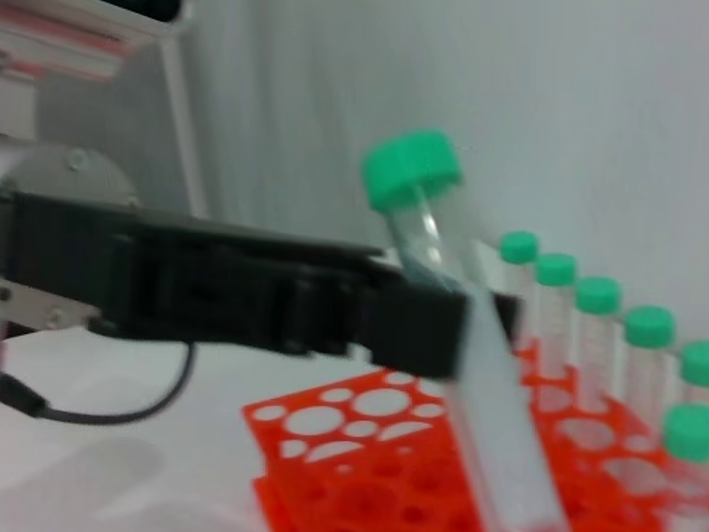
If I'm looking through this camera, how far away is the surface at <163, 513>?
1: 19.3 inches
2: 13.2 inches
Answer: 1
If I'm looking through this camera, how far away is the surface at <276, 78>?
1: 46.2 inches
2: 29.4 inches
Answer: 1
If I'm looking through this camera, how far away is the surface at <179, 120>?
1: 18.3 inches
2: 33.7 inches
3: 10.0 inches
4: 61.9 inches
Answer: 4
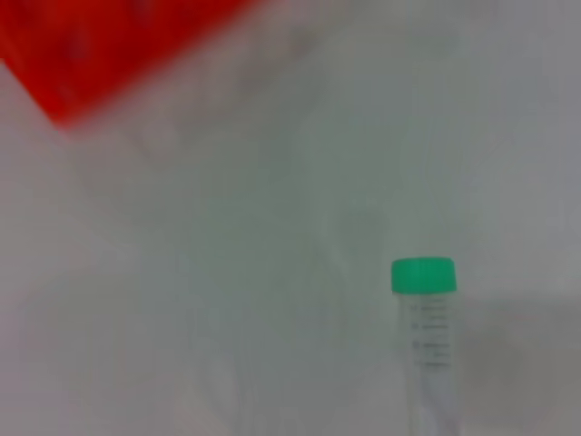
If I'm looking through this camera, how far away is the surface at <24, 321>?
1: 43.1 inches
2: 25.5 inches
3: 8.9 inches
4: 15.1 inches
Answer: 3
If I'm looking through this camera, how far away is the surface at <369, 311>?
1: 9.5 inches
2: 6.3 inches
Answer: 1
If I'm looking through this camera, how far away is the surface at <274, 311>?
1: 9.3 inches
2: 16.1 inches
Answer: 1
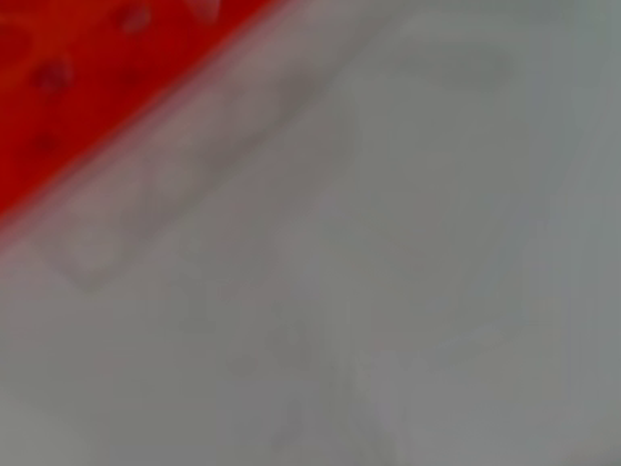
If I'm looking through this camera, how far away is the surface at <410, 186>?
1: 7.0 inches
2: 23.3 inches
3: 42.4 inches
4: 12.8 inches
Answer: 4
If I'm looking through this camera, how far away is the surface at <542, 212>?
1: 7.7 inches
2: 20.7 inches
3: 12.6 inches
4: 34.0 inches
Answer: 3
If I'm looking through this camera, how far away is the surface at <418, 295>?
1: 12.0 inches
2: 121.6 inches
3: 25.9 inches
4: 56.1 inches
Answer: 1
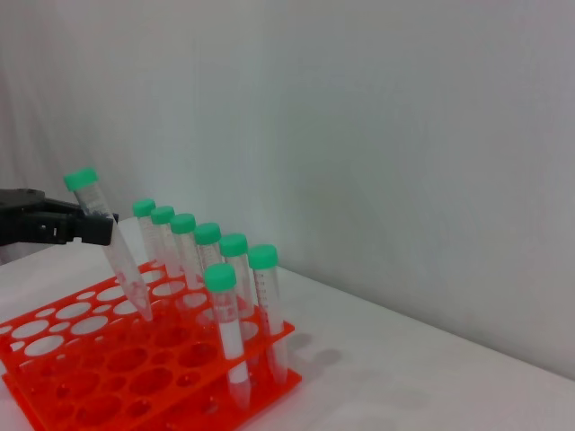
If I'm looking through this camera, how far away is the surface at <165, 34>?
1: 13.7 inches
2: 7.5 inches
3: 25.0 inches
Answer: 3
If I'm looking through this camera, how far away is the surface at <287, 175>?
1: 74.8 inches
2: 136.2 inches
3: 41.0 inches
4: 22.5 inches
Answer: 4
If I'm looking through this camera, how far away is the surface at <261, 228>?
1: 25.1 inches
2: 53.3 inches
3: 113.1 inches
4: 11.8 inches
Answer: 1
